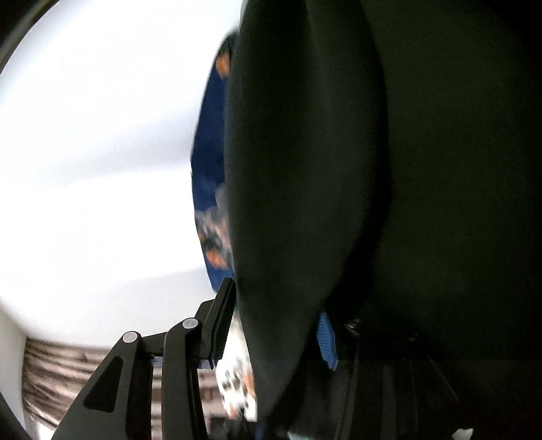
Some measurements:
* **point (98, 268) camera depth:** 25.3 inches.
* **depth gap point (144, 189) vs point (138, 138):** 3.7 inches.
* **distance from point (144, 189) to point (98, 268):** 17.8 inches.
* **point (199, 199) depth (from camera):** 21.0 inches.
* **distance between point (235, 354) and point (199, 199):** 29.1 inches.
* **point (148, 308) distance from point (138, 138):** 31.7 inches.
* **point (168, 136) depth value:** 18.8 inches.
